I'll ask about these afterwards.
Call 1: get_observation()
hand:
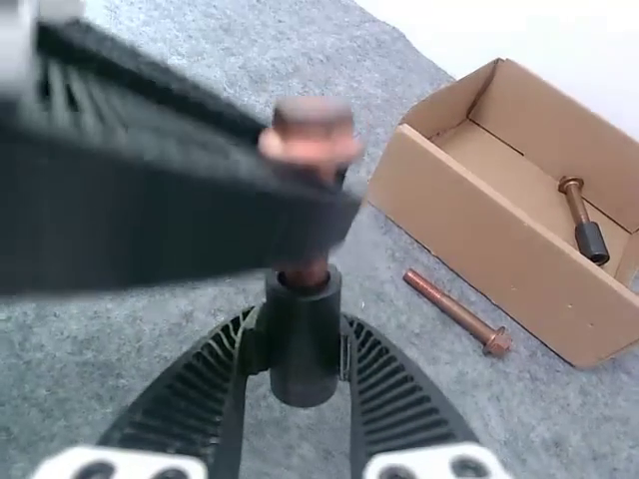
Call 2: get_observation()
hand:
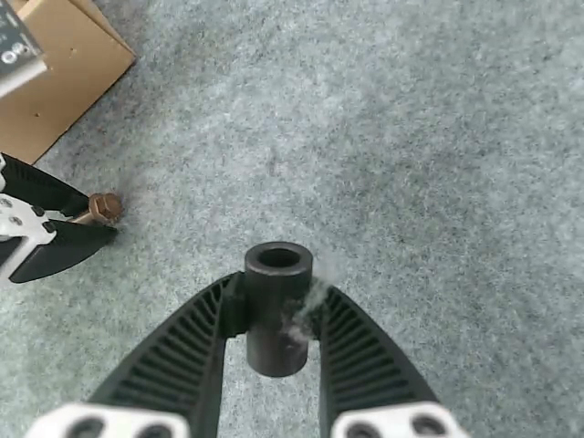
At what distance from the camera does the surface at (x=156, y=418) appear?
Looks like 3 inches.
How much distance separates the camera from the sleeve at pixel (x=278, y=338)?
About 5 inches from the camera.
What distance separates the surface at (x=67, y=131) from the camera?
Close to 11 inches.
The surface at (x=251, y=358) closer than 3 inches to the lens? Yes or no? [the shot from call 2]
No
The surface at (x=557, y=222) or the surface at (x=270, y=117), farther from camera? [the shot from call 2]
Farther: the surface at (x=270, y=117)
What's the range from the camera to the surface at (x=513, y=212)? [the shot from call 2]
7 inches or so.
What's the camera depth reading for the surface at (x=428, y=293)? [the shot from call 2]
Estimated at 8 inches.
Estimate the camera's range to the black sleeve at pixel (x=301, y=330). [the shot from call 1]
Depth: 4 inches.
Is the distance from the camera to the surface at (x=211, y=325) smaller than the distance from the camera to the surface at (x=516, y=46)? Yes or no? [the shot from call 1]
Yes
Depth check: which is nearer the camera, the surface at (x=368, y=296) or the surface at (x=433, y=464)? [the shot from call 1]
I'd say the surface at (x=433, y=464).
